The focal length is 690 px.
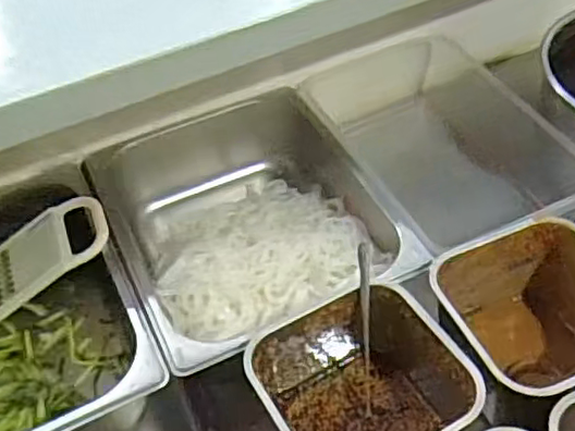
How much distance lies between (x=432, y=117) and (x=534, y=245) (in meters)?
0.314

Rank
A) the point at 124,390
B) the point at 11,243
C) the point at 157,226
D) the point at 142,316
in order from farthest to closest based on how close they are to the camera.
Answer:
1. the point at 157,226
2. the point at 11,243
3. the point at 142,316
4. the point at 124,390

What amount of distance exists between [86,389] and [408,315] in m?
0.330

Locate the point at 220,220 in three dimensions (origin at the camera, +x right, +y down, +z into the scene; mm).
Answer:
(-76, 6, 776)

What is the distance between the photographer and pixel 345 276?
0.693m

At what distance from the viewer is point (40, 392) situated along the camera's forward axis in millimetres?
673

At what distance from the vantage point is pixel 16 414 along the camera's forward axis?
0.649 meters

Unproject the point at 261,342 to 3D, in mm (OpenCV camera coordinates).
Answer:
(-22, 108, 586)

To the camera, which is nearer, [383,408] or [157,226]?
[383,408]

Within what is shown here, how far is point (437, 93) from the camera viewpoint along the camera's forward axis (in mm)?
924

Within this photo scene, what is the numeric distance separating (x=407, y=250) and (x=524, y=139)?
0.947 feet

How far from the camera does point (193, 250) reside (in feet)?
2.308

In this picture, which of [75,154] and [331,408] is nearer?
[331,408]

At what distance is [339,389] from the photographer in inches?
25.61

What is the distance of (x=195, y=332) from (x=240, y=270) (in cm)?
7.5

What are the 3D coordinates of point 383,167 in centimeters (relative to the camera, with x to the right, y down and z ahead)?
(13.2, -6.6, 93.9)

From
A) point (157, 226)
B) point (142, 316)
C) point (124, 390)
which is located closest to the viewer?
point (124, 390)

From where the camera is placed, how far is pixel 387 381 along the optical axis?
0.651m

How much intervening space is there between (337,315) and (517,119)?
1.303 feet

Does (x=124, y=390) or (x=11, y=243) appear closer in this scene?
(x=124, y=390)

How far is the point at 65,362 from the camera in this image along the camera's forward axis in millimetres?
707

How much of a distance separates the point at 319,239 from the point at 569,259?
246 mm

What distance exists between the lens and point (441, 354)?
0.575 m
